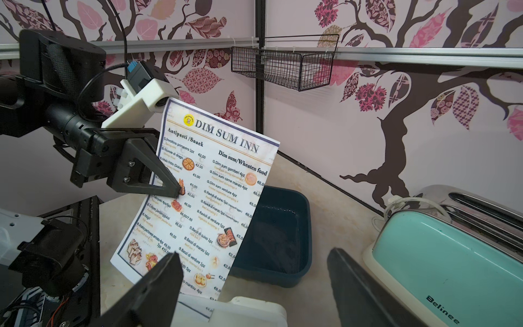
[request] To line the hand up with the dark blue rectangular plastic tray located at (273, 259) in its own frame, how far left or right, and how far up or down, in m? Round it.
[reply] 0.04 meters right, then 0.32 meters down
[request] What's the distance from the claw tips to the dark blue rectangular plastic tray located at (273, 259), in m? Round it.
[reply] 0.40 meters
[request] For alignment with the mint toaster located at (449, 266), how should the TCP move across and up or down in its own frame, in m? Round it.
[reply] 0.32 meters right, then 0.20 meters down
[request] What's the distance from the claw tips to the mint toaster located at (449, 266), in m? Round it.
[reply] 0.40 meters
